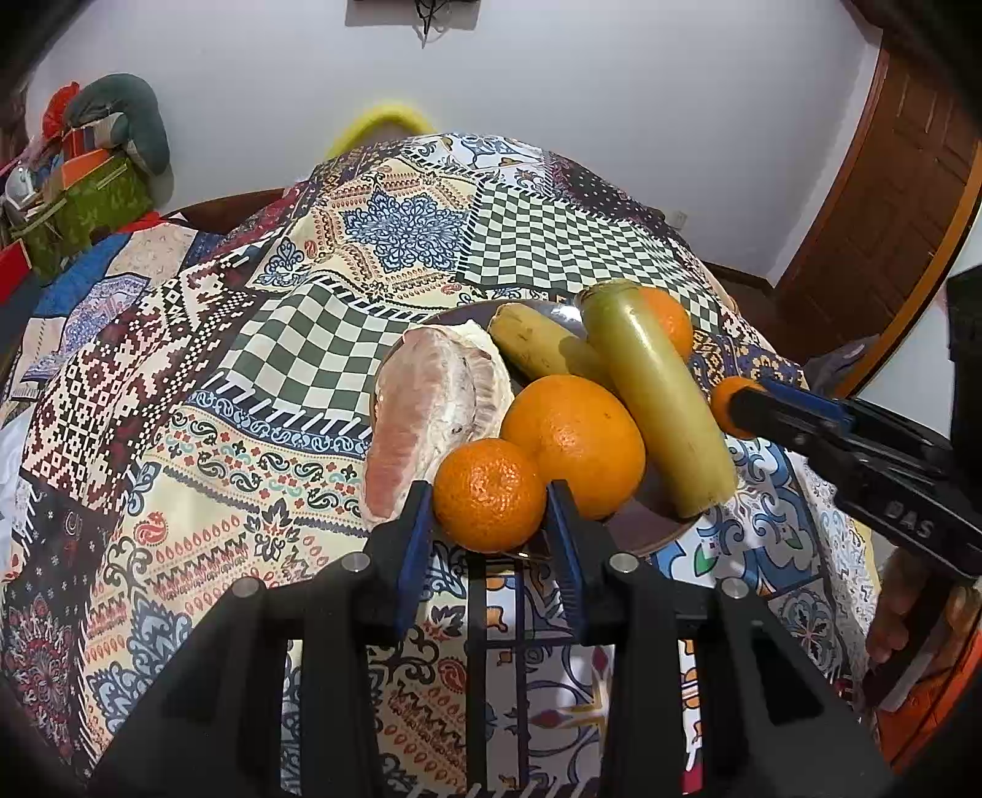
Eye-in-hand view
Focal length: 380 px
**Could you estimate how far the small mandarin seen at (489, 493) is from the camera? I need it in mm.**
107mm.

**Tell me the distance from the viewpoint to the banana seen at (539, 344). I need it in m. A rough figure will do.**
0.21m.

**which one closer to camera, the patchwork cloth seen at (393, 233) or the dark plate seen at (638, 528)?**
The dark plate.

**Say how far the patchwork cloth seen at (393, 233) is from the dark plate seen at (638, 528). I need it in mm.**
308mm.

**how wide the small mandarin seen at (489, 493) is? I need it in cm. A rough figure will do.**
3cm.

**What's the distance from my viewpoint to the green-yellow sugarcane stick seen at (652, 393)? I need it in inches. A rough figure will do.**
6in.

